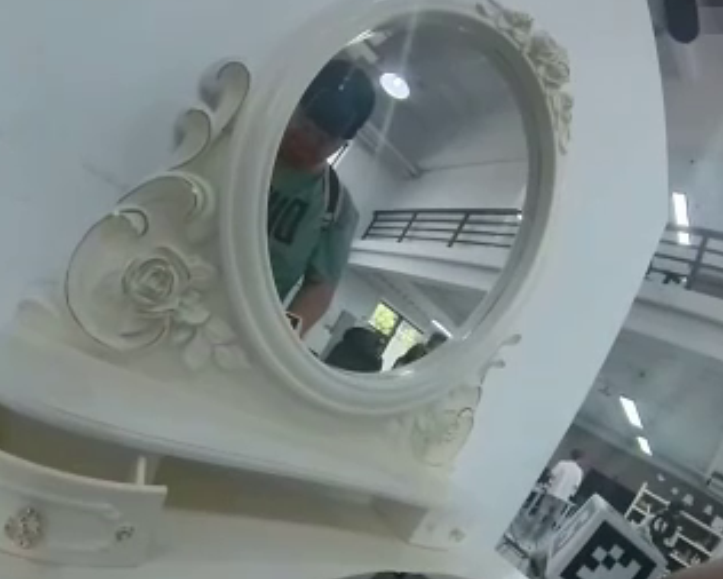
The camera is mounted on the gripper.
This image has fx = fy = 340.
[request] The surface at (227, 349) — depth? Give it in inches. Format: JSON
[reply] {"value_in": 14.4}
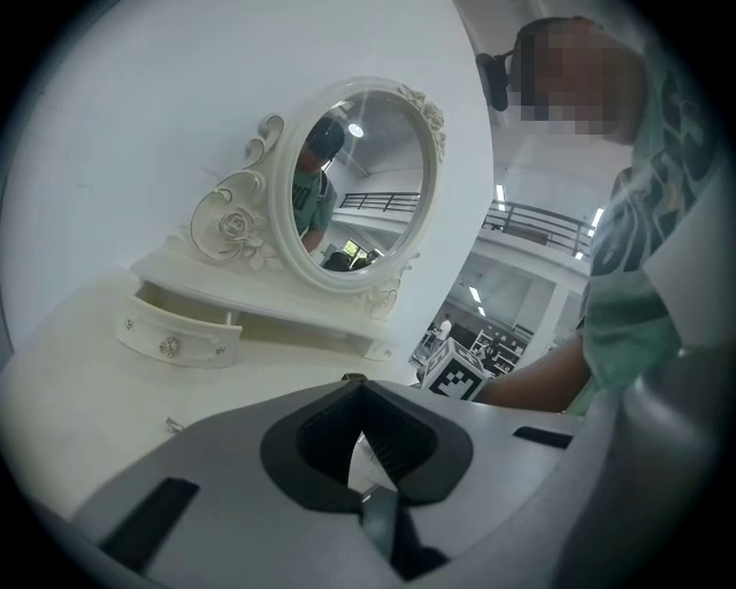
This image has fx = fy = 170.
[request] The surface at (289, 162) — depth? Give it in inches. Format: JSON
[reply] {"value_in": 10.5}
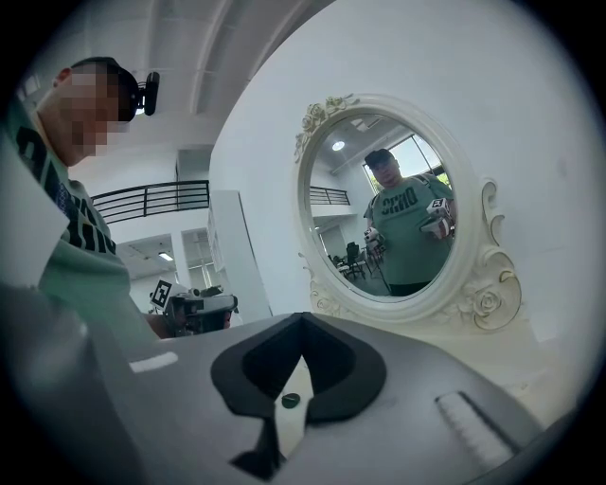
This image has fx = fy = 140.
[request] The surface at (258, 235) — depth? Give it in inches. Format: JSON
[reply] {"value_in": 37.4}
